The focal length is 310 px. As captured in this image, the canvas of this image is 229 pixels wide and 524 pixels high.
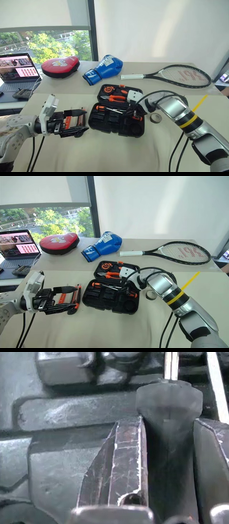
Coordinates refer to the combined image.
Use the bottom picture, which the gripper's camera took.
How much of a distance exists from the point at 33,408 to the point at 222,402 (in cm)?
7.6

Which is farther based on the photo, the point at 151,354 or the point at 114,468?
the point at 151,354

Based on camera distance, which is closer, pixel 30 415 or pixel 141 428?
pixel 141 428

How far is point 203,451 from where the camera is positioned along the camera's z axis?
0.083 meters

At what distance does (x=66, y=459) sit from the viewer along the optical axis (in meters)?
0.115

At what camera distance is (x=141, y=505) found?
6.1 centimetres

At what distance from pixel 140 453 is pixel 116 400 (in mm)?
54

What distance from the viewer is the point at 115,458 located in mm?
71

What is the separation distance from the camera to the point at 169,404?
9.1 centimetres

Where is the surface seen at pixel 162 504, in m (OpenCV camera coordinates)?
(0.015, 0.021, 0.095)

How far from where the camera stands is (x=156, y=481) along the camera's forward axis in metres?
0.095

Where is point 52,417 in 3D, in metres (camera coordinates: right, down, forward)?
(-0.024, -0.008, 0.126)

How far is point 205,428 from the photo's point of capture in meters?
0.082

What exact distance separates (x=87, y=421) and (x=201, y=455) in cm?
5.4

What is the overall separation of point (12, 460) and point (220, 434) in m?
0.084

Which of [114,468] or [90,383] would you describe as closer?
[114,468]

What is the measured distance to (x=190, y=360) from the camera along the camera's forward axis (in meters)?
0.115
